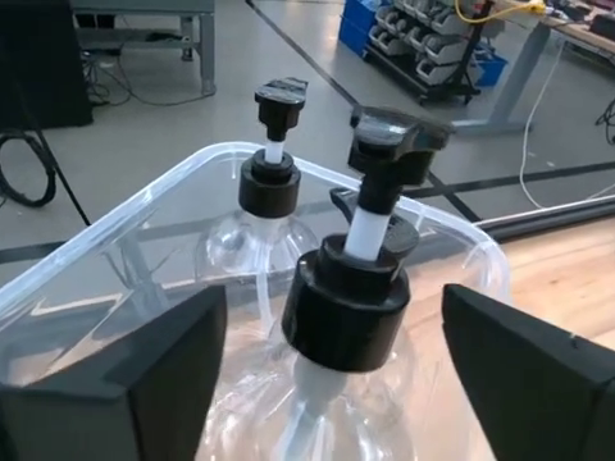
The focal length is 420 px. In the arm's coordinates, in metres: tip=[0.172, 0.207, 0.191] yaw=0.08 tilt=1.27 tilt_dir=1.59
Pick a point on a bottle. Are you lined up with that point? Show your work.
Bottle: pixel (324, 415)
Going straight down, the gripper lands at: (338, 306)
Gap right in the image ≈ 0.001 m
Gap up in the image ≈ -0.014 m
Image right, in the arm's axes = (cos(yaw), sin(yaw)) = (cos(0.08), sin(0.08)) = (0.997, 0.080)
Image up, in the arm's axes = (-sin(yaw), cos(yaw)) = (-0.080, 0.997)
Move = gap right · image right + gap up · image up = 0.001 · (0.997, 0.080) + (-0.014) · (-0.080, 0.997) = (0.002, -0.014) m
New position = tip + move = (0.172, 0.207) + (0.002, -0.014) = (0.174, 0.193) m
Distance to move = √(0.002² + (-0.014)²) = 0.014 m
Lined up (within 0.02 m)? 0.014 < 0.02, so yes
